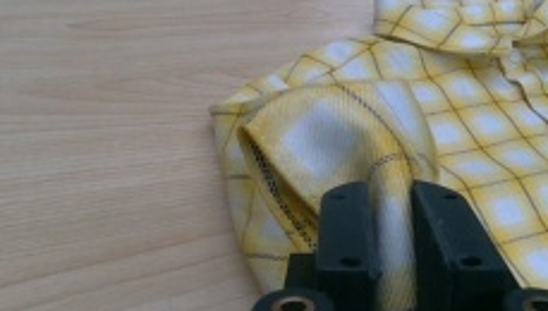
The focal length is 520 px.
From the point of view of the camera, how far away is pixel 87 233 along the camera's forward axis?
208mm

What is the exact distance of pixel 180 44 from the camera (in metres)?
0.304

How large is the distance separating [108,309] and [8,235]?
0.051 m

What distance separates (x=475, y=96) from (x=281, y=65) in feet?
0.371

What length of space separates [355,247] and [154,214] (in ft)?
0.491

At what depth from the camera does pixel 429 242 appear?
0.086 m

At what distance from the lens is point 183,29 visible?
0.314 m

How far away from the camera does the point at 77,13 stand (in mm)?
315

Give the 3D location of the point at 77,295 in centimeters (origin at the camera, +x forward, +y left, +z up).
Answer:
(18.9, 6.9, -5.0)

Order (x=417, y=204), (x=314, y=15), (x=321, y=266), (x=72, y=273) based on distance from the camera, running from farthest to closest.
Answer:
(x=314, y=15) > (x=72, y=273) > (x=417, y=204) > (x=321, y=266)

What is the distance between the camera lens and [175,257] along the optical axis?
0.668ft

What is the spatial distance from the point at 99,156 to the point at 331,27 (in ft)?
0.559

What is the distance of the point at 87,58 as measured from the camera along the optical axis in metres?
0.286

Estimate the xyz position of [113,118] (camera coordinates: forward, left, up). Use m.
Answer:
(0.256, 0.074, 0.017)

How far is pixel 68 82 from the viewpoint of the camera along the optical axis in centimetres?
27.1

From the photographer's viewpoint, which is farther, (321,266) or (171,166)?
(171,166)

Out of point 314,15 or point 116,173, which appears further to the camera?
point 314,15

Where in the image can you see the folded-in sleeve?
[336, 142]
